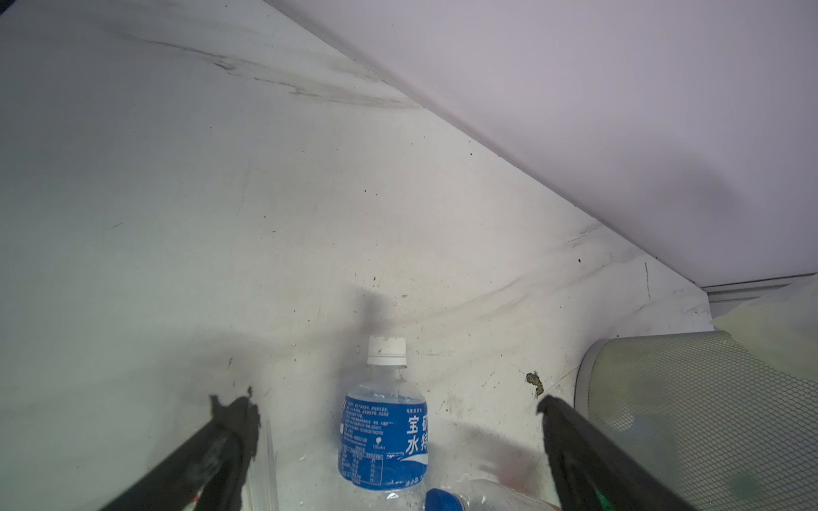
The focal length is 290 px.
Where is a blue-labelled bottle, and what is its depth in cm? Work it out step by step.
Position in the image: (385, 437)
Opposite edges: (342, 411), (427, 416)
Apparent size = √((427 − 342)² + (416 − 411)²) = 85 px
Actual size ≈ 6.0 cm
Distance = focal length × actual size / apparent size = 290 × 6.0 / 85 = 20.5 cm
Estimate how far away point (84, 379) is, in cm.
17.0
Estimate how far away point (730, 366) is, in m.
0.270
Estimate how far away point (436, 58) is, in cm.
34.2
